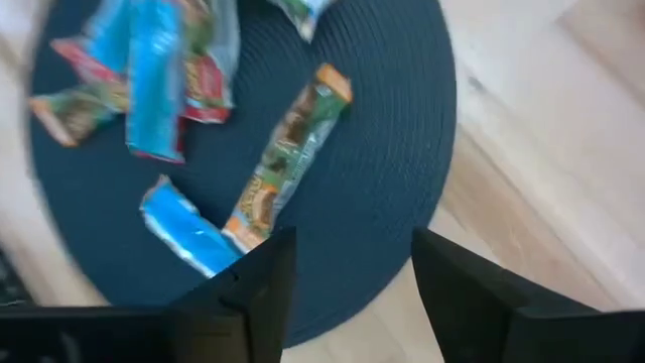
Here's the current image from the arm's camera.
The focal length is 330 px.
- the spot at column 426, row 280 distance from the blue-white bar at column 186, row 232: 19.1 cm
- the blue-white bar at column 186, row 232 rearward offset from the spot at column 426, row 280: 14.1 cm
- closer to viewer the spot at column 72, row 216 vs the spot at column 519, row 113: The spot at column 519, row 113
